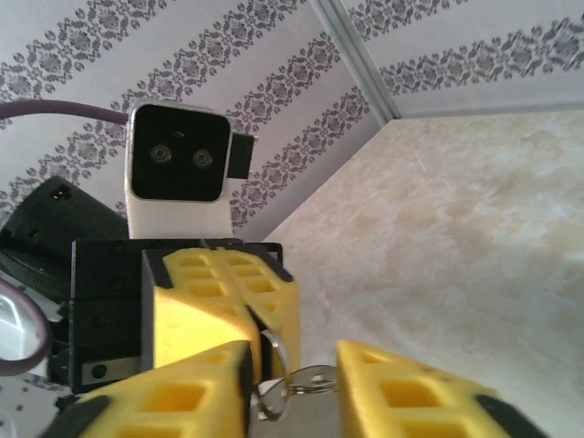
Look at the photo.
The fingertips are 10 in off the work surface.
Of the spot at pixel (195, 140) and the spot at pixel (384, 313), the spot at pixel (384, 313) is lower.
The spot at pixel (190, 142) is 11 in above the work surface.
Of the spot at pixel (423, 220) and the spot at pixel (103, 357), the spot at pixel (423, 220) is lower.
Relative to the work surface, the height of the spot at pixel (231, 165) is 11 in.
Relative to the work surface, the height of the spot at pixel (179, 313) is 10 in.
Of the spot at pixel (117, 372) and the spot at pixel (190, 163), the spot at pixel (190, 163) is higher.
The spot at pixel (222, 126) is 11 in above the work surface.
